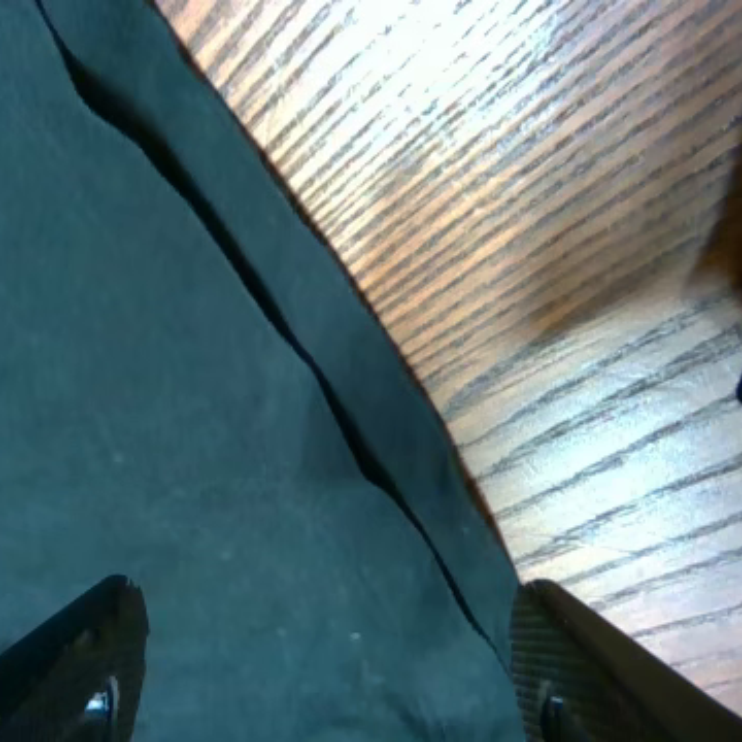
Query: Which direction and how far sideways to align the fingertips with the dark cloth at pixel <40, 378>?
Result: Laterally, the dark cloth at pixel <40, 378> lies away from the gripper tips by 7.3 cm left.
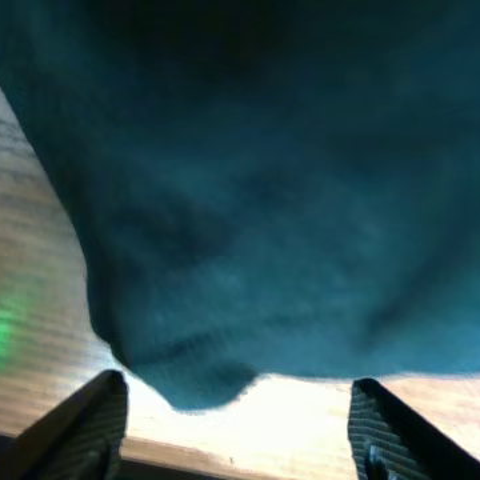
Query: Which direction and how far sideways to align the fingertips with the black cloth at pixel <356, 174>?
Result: Laterally, the black cloth at pixel <356, 174> lies away from the gripper tips by 2.0 cm right.
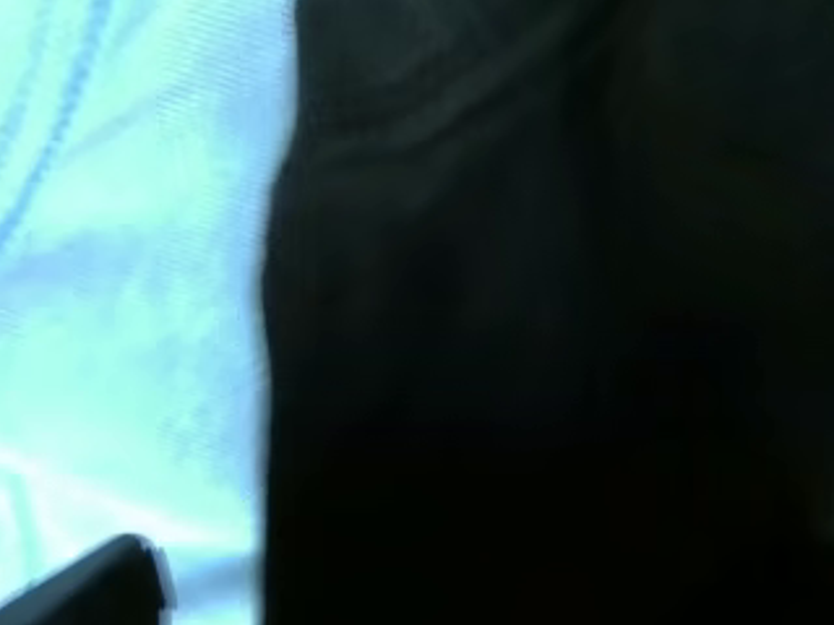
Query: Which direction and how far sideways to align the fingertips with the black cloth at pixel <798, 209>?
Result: Laterally, the black cloth at pixel <798, 209> lies away from the gripper tips by 3.8 cm right.
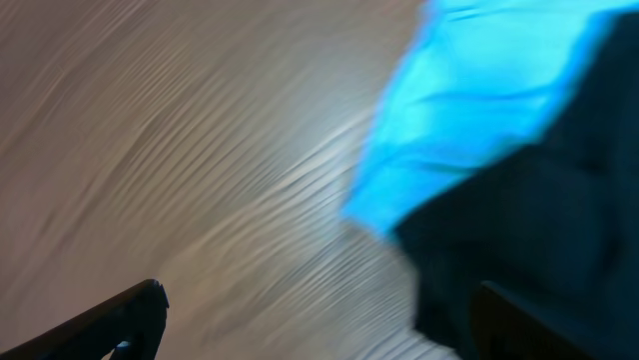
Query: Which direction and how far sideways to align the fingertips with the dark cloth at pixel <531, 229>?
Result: Laterally, the dark cloth at pixel <531, 229> lies away from the gripper tips by 15.8 cm right.
